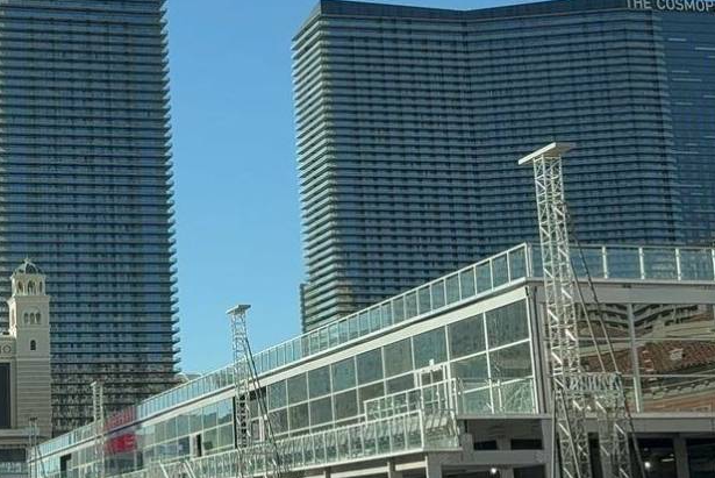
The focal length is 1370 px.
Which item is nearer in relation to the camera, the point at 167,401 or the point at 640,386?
the point at 640,386

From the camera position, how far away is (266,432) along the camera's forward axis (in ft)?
173

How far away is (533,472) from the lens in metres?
46.4

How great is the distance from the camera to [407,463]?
3953 centimetres

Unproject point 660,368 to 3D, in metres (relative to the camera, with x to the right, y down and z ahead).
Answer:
(9.18, 3.92, 42.22)

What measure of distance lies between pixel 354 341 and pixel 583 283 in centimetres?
1051

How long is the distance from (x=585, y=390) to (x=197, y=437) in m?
30.2

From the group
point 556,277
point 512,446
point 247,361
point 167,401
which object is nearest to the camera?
point 556,277

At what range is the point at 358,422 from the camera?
144ft

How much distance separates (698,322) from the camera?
141ft

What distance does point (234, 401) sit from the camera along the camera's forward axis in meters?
56.1

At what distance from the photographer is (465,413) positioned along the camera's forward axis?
38409 mm

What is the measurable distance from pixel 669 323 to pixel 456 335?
6446 millimetres

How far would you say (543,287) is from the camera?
39.5 m

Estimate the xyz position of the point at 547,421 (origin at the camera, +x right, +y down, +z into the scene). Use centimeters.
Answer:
(534, 516, 3907)

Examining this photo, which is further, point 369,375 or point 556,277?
point 369,375

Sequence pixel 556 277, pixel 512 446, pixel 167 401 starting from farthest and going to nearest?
pixel 167 401
pixel 512 446
pixel 556 277

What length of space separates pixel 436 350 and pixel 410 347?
1347 millimetres

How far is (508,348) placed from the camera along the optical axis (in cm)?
4044

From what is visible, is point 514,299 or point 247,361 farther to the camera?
point 247,361

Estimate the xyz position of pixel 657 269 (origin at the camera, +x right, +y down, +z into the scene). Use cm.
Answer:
(919, 94, 4283)

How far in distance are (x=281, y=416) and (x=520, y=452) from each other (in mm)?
16928

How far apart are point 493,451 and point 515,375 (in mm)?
2367
